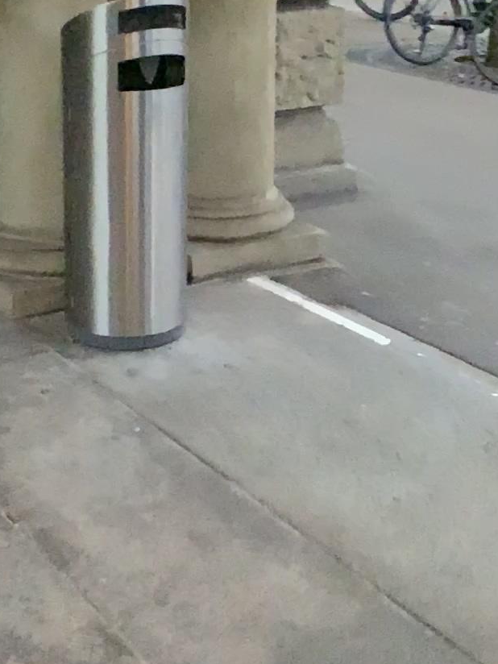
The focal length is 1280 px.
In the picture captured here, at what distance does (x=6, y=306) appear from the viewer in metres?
3.99

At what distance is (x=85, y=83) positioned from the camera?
354 cm

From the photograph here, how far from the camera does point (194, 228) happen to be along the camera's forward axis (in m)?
4.51

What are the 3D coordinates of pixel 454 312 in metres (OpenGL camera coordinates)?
(0.72, 0.07, -4.57)

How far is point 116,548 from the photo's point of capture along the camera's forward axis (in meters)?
2.77

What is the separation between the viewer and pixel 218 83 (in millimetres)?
4306

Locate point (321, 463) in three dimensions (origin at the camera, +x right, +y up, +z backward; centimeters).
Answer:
(17, -31, -315)

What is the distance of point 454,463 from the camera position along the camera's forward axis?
125 inches

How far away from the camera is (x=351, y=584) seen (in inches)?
105

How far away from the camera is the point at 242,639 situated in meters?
2.48

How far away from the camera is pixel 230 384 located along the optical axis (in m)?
3.57
